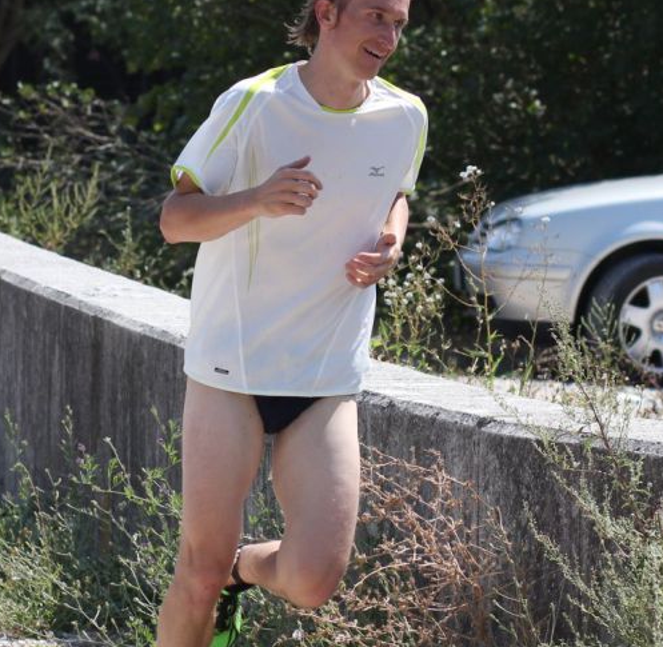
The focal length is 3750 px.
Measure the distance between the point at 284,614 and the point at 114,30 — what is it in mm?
24870

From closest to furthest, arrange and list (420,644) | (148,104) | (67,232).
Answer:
(420,644) < (67,232) < (148,104)

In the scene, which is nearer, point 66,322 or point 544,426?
point 544,426

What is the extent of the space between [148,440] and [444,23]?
701 inches

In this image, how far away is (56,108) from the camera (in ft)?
97.0

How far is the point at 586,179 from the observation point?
27889 mm

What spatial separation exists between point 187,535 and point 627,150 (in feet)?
65.3

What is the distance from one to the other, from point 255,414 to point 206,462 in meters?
0.18

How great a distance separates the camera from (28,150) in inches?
1266

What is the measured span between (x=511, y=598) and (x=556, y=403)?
4.27 feet

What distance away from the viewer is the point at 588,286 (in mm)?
21124

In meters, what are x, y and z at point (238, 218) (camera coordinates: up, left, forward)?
(0.22, 0.19, 7.78)

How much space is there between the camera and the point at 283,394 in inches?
321

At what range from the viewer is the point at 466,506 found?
9054mm

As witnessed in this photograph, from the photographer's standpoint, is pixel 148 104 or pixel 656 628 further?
pixel 148 104

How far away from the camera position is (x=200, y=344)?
8287 millimetres

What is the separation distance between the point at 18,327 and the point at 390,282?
5.88ft

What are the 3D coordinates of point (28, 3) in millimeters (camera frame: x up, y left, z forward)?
(3607, 3411, 42161)

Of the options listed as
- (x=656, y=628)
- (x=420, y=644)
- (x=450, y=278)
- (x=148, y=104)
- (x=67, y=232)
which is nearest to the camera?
(x=656, y=628)

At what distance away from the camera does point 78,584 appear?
1120cm

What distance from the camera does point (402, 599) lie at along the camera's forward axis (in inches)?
354

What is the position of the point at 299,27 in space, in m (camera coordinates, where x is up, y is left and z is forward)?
(0.68, 0.07, 8.60)

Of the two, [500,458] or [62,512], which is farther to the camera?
[62,512]
